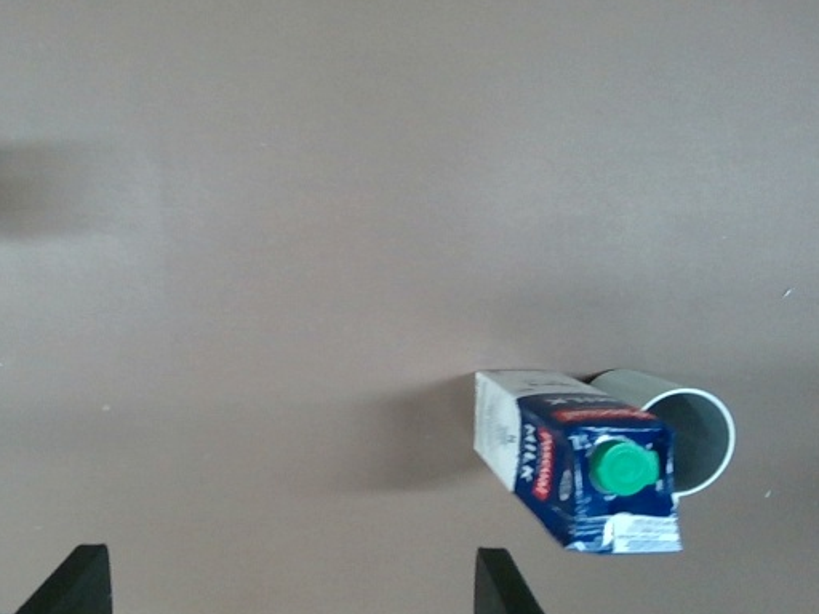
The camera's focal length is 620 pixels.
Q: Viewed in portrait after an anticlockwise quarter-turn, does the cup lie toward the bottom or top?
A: top
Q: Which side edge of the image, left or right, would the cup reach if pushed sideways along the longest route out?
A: left
